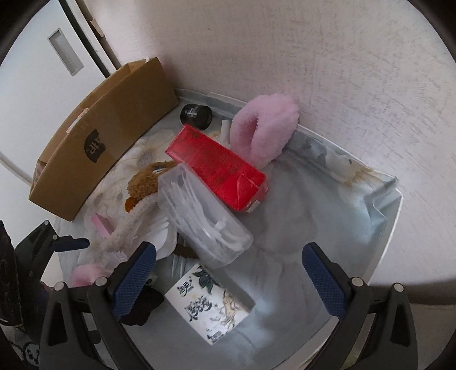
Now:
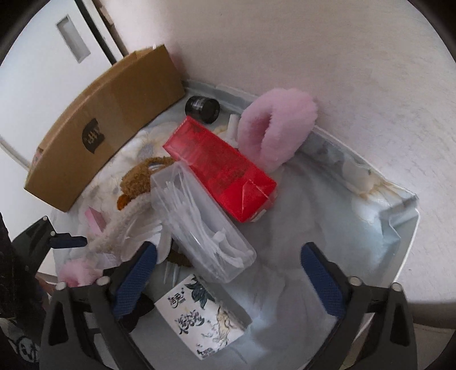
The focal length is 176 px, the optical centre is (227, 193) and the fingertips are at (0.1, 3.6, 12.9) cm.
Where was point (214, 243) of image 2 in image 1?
[216, 231]
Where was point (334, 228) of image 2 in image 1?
[323, 214]
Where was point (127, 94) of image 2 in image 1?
[124, 106]
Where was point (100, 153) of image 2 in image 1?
[102, 162]
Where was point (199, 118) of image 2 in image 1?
[194, 125]
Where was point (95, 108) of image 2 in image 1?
[95, 119]
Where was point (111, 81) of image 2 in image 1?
[109, 93]
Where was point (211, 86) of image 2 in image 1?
[203, 94]
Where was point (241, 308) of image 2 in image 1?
[244, 293]
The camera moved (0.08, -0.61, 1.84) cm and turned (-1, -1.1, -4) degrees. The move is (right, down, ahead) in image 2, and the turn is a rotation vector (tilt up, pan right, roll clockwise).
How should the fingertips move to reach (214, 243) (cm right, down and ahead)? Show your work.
Same point in image 1: (216, 231)
Lens distortion: small
Without the rotation = (216, 231) rotated by (1, 1.1, 4) degrees = (217, 227)
Disparity in y = 227 - 243 = -16 px
Pixels from centre = 227 - 193 = 34 px
Depth = (focal length * move down - pixels from centre * move ahead) / disparity = (176 * (-0.61) - 34 * 1.84) / (-16) = (-107.36 - 62.56) / (-16) = -169.92 / (-16) = 10.6 cm
Right of the camera = (x - centre x) * depth / focal length = (214 - 227) * 10.6 / 176 = -0.8 cm
Down from the camera = (y - centre y) * depth / focal length = (243 - 193) * 10.6 / 176 = 3.0 cm
From the fingertips = (right, down, depth) - fingertips = (-0.8, 3.0, 10.6) - (0.1, 3.6, 12.9) = (-0.9, -0.6, -2.3) cm
Between the fingers? maybe
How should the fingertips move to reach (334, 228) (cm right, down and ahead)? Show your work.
Same point in image 1: (323, 214)
Lens distortion: too large to triangulate
Estimated depth ≈ 12.6 cm
Right of the camera ≈ 9.1 cm
Down from the camera ≈ 2.9 cm
From the fingertips = (right, down, depth) - fingertips = (9.1, 2.9, 12.6) - (0.1, 3.6, 12.9) = (9.0, -0.7, -0.3) cm
Between the fingers? no
